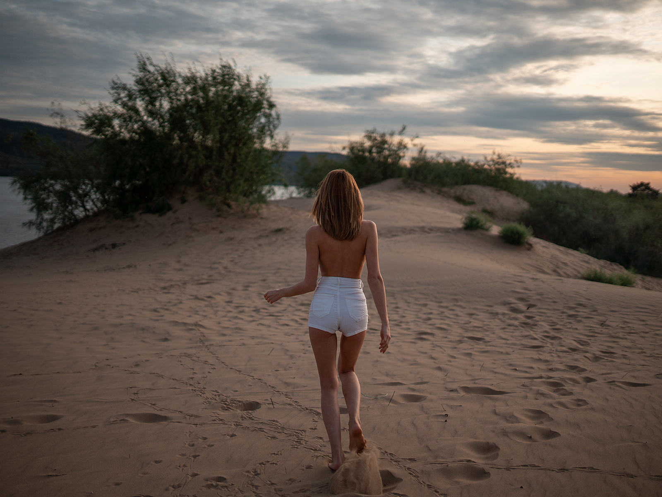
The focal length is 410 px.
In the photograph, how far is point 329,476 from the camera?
8.82 ft

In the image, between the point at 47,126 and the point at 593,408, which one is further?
the point at 47,126

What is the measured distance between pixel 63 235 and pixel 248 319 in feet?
42.9

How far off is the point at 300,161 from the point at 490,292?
2219cm

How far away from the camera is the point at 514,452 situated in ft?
9.56

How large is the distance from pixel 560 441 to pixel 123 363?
4.35 meters

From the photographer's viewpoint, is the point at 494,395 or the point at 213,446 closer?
the point at 213,446

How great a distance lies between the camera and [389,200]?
63.7 feet

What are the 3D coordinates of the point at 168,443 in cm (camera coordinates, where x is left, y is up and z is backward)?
(122, -146, -304)

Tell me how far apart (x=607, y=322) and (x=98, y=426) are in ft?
22.0

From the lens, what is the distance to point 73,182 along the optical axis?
16047mm

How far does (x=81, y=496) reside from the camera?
2.48m

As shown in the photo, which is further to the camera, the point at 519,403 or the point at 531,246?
the point at 531,246

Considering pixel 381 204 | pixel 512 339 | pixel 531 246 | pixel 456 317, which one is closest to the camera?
pixel 512 339

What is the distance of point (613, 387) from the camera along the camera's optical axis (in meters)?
3.96

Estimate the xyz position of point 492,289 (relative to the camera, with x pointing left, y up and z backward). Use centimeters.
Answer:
(-316, -81, -794)

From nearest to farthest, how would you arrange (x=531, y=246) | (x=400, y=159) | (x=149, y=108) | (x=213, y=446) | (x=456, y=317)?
(x=213, y=446) → (x=456, y=317) → (x=531, y=246) → (x=149, y=108) → (x=400, y=159)

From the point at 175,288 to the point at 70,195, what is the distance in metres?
11.0

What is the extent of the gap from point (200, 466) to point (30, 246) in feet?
54.0

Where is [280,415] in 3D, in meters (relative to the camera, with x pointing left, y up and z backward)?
(0.44, -1.45, -3.53)

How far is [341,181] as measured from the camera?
2652mm

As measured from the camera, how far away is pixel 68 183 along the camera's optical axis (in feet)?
52.9

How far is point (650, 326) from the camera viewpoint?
19.3 ft
